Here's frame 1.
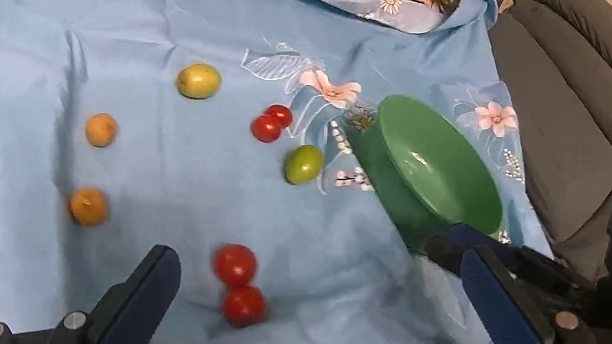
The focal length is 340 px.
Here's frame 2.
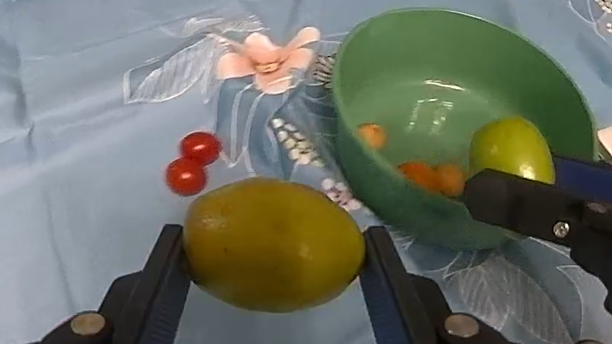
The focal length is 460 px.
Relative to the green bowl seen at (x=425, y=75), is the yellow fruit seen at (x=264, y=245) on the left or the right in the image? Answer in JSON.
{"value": "left"}
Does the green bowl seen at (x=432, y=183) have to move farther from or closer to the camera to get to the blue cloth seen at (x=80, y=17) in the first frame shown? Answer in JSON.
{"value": "closer"}
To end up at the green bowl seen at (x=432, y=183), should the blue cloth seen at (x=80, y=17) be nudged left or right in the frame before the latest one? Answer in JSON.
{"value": "right"}
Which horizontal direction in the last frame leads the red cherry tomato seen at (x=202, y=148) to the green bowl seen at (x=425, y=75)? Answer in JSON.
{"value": "right"}
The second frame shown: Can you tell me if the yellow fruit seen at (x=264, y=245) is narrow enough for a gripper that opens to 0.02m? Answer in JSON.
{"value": false}
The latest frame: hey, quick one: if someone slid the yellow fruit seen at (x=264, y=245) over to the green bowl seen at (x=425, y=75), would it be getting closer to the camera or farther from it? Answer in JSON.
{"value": "farther"}
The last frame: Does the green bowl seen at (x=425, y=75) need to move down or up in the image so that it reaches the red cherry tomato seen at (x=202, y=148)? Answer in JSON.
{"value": "down"}
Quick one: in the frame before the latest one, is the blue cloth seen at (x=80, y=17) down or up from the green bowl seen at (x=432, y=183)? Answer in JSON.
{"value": "up"}
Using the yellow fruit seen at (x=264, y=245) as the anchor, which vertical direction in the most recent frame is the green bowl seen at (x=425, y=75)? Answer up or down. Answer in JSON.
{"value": "up"}
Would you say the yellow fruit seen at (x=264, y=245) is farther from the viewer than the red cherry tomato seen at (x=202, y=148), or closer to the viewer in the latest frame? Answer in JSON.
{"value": "closer"}
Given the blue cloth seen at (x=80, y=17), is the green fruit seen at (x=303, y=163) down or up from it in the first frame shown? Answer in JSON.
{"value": "down"}
